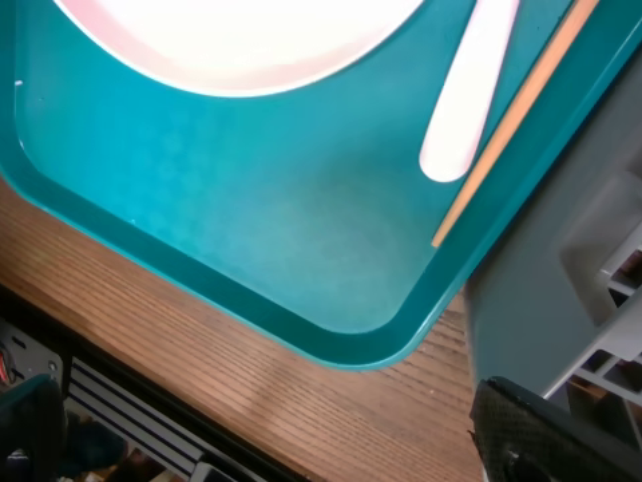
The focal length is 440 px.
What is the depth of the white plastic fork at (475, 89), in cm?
17.3
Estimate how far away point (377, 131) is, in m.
0.20
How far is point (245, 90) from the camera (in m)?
0.21
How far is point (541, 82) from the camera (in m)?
0.17
